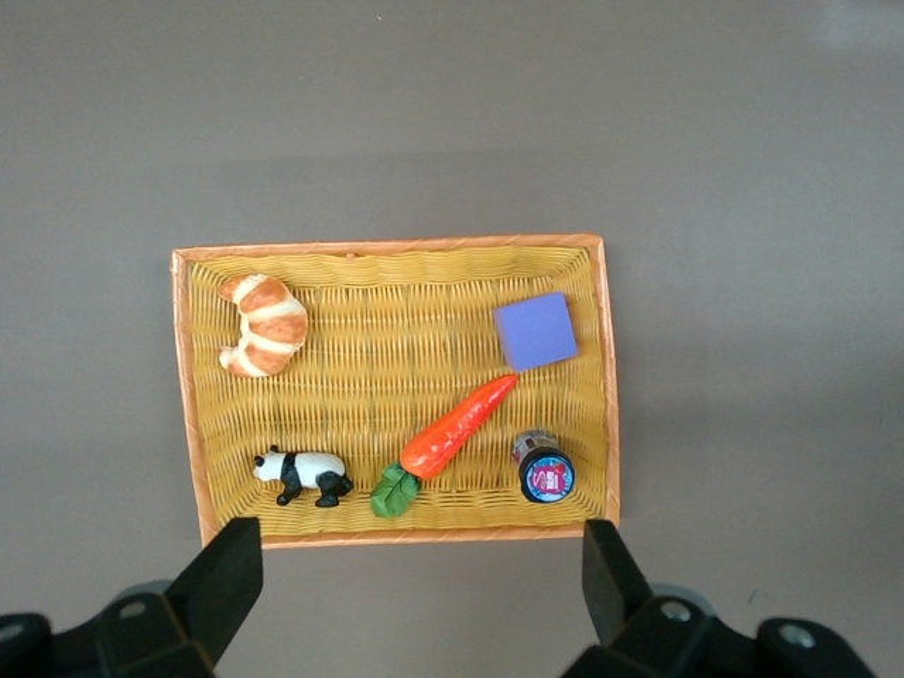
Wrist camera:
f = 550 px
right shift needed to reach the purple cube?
yep
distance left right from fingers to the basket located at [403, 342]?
left 4.5 cm
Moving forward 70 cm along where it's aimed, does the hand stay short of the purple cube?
nope
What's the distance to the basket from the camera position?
56.1 cm
